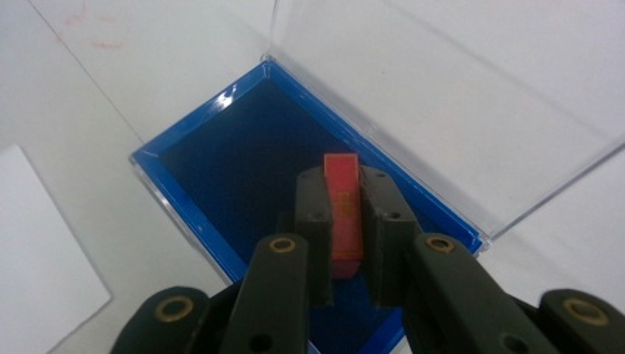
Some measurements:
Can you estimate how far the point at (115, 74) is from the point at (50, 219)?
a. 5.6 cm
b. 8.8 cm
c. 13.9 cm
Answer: b. 8.8 cm
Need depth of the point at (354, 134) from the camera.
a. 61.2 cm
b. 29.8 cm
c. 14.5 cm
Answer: c. 14.5 cm
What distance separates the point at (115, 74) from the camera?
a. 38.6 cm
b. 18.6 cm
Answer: b. 18.6 cm
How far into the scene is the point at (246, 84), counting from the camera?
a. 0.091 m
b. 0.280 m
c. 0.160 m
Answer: c. 0.160 m
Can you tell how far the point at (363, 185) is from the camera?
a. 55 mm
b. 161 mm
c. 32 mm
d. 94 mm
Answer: d. 94 mm
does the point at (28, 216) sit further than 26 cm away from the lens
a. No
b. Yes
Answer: a. No
